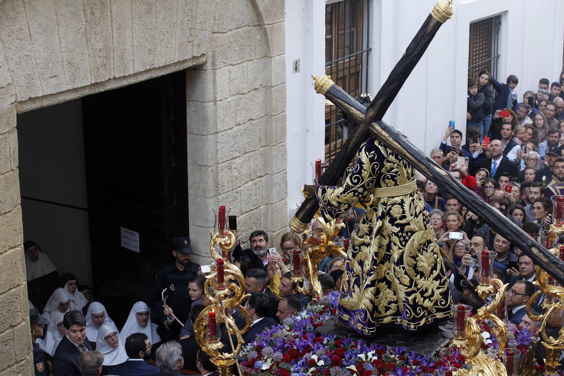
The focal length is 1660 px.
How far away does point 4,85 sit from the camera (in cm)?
1141

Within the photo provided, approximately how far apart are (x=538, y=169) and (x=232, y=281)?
10836 millimetres

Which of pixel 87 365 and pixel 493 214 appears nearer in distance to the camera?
pixel 493 214

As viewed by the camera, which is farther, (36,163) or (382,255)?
(36,163)

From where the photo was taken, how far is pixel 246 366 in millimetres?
11165

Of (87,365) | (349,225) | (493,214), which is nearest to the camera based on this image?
(493,214)

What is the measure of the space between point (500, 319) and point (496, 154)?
38.6 feet

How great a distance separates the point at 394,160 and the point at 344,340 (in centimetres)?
136

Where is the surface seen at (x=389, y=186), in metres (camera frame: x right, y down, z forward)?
(0.68, -0.01, 10.62)

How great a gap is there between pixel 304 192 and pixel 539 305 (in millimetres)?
2689

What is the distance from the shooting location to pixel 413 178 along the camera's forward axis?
35.1ft

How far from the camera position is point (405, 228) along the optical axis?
10.5m

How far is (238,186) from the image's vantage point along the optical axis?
16382mm

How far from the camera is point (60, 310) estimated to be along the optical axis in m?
15.5

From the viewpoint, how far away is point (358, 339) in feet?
36.2

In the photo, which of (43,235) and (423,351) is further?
(43,235)

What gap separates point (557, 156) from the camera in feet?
68.4

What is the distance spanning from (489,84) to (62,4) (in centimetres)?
1507

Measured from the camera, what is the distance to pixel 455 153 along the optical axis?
841 inches

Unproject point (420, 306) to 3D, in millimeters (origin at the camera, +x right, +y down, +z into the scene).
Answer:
(879, 754, 10598)

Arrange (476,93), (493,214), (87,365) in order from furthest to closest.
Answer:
(476,93), (87,365), (493,214)

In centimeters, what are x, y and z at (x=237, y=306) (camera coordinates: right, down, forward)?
(-29, 78, 1095)

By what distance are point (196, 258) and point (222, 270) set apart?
5.85 metres
